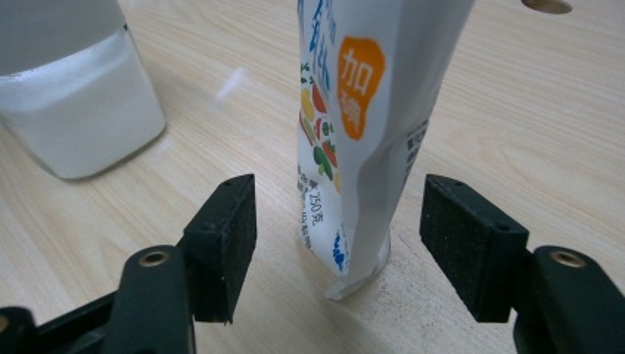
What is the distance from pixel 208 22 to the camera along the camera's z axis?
30.3cm

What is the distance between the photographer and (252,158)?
0.192 meters

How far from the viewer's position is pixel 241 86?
238 mm

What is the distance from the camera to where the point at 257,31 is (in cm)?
29.3

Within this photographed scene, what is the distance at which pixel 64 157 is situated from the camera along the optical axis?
0.164 metres

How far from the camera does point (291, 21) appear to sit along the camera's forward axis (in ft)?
1.006

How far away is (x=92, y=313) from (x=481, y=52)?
31.5 centimetres

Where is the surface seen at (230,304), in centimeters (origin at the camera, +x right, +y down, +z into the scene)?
(-1.8, 2.9, 7.3)

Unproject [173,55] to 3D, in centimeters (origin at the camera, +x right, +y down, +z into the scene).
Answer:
(-11.5, -10.2, 26.5)

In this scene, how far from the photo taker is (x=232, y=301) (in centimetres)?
7.4

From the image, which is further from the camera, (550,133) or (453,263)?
(550,133)

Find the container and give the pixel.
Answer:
(75, 103)

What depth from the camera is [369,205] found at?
2.75 inches

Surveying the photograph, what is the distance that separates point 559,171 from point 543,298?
0.167 meters

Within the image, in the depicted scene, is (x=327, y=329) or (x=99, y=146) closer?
(x=327, y=329)

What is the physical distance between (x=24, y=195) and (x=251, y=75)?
15.9 cm

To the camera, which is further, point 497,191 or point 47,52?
point 497,191

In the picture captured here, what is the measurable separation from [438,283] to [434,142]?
92mm
